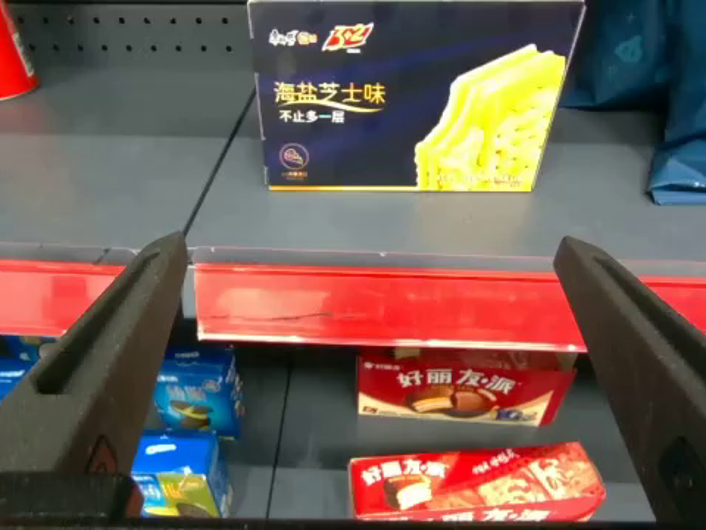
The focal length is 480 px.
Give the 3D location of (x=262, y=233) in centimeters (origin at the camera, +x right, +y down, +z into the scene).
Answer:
(-5.0, -1.8, 26.5)

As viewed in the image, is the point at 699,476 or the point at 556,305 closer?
the point at 699,476

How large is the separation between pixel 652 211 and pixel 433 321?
0.152 m

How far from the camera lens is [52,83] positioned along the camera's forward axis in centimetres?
43.9

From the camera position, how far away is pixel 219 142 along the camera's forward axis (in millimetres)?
352

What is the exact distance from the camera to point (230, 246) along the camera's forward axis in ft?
0.837

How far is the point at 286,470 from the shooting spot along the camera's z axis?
587mm

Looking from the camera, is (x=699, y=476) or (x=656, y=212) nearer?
(x=699, y=476)

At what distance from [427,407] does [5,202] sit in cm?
51.6

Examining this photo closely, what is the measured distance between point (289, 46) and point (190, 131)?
0.150m

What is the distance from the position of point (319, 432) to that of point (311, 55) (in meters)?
0.496

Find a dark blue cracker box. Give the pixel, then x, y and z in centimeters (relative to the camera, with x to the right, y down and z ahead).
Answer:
(415, 96), at (3.4, -9.2, 26.2)

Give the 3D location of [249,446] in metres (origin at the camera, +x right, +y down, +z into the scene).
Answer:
(-0.132, 0.230, 0.607)

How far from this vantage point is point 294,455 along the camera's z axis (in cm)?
59.9

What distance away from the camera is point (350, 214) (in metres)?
0.281

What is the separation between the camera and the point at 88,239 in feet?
0.852

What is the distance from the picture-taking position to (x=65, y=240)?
0.258 meters

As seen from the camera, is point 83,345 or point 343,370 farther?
point 343,370
